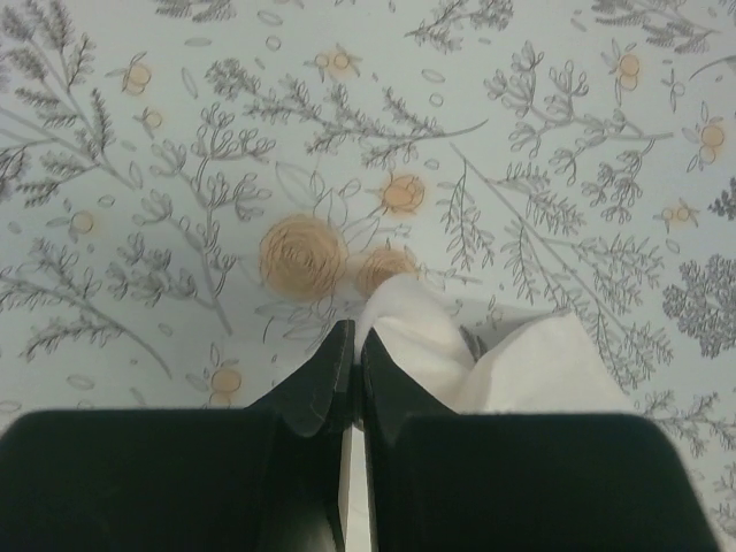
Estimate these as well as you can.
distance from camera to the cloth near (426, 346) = 194 millimeters
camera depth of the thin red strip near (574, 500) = thin red strip not found
